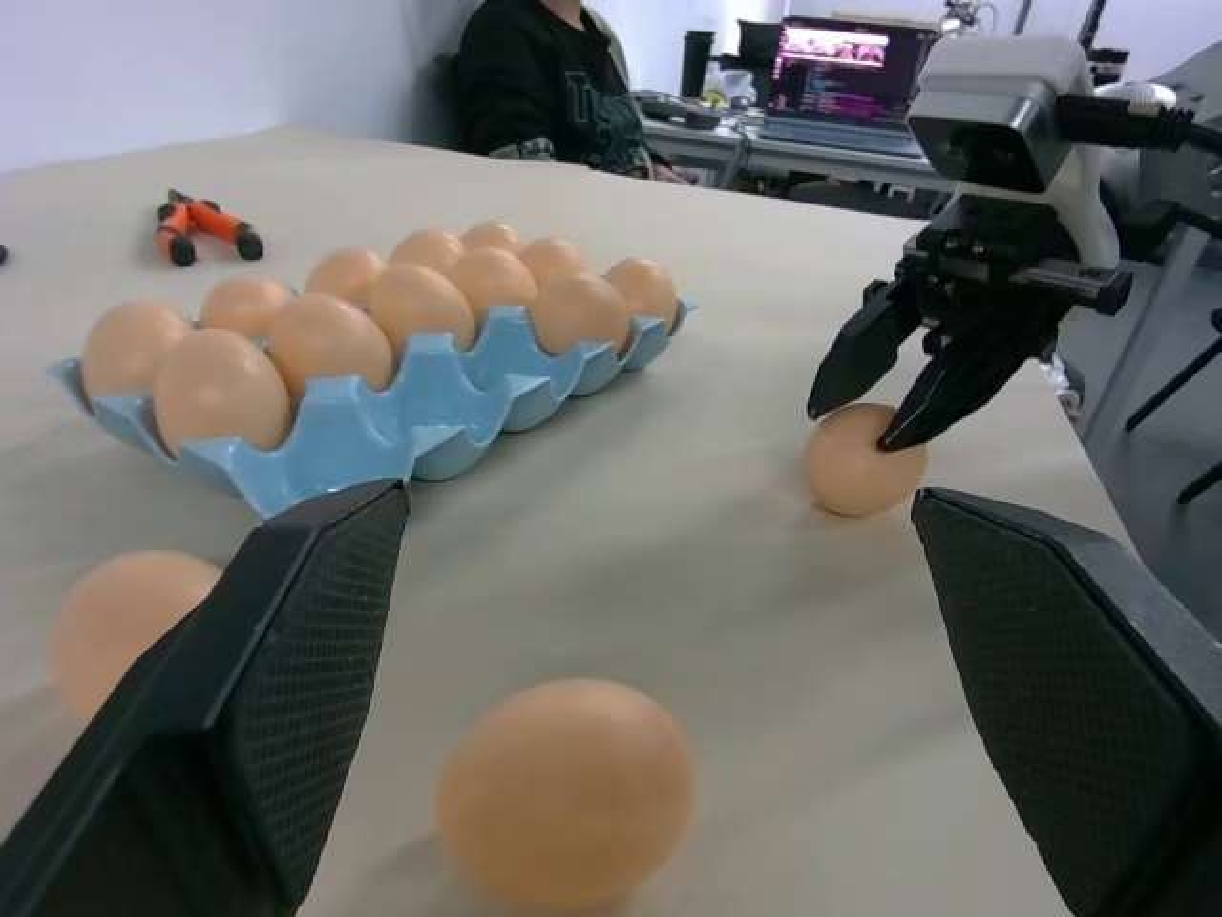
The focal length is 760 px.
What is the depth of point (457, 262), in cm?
33.7
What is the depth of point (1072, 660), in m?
0.070
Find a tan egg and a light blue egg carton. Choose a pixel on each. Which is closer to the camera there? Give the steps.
Tan egg: at (566, 793), depth ≈ 13.4 cm
Light blue egg carton: at (426, 428), depth ≈ 25.5 cm
Compare the depths: 13.4 < 25.5
Answer: tan egg
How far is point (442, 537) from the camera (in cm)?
25.6
